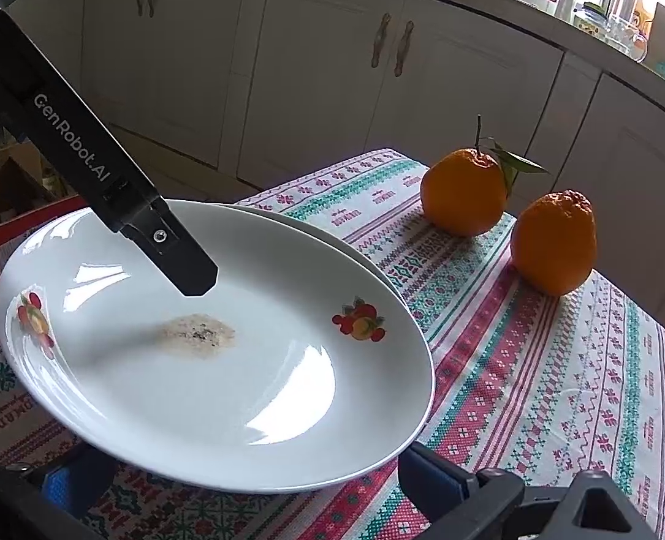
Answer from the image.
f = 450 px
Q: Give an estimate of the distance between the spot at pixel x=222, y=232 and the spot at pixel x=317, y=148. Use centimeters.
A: 103.3
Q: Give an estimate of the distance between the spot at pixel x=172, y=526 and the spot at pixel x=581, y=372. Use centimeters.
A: 30.8
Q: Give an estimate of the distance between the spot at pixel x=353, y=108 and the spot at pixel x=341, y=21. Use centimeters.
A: 22.8
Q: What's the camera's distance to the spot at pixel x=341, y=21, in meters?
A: 1.009
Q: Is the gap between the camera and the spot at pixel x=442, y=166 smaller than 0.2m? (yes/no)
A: no
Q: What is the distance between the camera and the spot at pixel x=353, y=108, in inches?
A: 43.5
